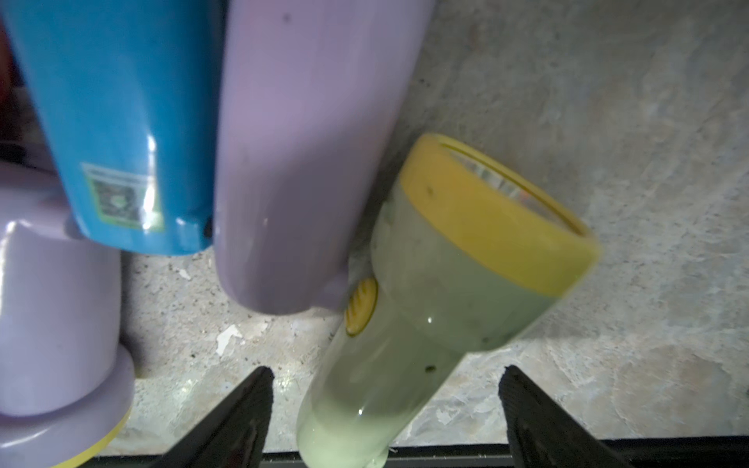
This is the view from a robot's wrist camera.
The up/down offset of the blue flashlight near x=118, y=133 from the tool axis, in the gripper frame, is 8 cm up.
The left-right offset of the blue flashlight near x=118, y=133 with respect to the end effector is 6 cm left.
The estimated depth of the blue flashlight near x=118, y=133 from the camera is 6 cm.
